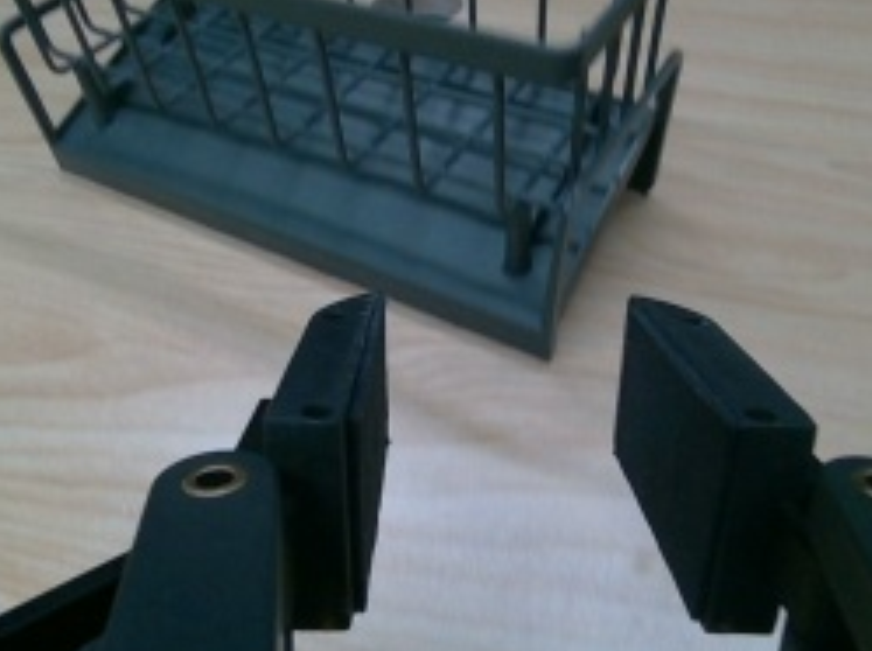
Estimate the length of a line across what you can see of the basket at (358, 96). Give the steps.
Real size ~ 24.3 cm
Opposite edges: (43, 134), (660, 134)
Size in the image = 660 - 43 = 617 px
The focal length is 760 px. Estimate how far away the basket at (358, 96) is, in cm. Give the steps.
Depth = focal length * real size / size in the image = 760 * 24.3 / 617 = 29.9 cm
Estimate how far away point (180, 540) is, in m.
0.061
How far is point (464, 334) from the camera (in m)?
0.249
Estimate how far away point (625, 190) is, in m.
0.290
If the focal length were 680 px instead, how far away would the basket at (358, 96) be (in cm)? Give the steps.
Depth = focal length * real size / size in the image = 680 * 24.3 / 617 = 26.8 cm
